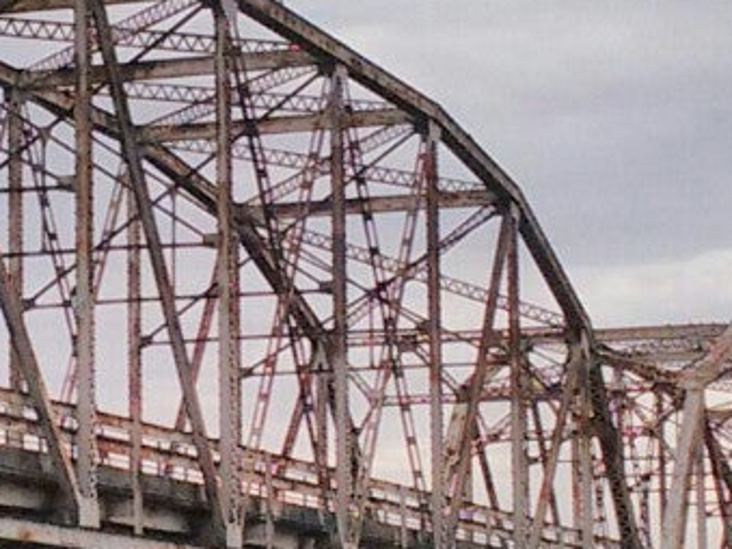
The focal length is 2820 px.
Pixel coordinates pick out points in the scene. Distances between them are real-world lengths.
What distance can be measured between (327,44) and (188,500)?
12231 millimetres

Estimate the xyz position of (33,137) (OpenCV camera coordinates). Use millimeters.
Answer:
(-6094, -2517, 51495)

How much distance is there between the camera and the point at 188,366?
155 ft

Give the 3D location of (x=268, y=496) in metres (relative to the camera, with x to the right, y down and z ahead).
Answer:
(-1.83, 4.17, 53.06)

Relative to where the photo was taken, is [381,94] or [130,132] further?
[381,94]

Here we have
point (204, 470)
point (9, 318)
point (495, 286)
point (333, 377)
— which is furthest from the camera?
point (495, 286)

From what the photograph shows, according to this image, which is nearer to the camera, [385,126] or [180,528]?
[180,528]

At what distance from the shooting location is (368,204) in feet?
213

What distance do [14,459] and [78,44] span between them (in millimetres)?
6944

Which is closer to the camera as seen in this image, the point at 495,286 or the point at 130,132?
the point at 130,132

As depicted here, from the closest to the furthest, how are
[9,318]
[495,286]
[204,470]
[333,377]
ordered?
1. [9,318]
2. [204,470]
3. [333,377]
4. [495,286]

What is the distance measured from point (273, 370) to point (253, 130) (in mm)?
5744

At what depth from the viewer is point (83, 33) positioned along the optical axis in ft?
149

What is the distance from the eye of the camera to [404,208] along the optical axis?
66.1m

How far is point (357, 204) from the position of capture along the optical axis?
64.5 metres

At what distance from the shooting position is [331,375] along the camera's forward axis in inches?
2335

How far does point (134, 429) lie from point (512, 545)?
1016 inches

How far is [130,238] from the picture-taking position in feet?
173

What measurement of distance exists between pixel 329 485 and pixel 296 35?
9.41 m

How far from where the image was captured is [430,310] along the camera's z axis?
6455 cm

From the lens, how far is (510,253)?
71700 millimetres

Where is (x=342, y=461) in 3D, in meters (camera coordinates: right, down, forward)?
(-0.46, 3.65, 55.14)

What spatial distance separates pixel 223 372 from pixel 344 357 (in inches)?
332
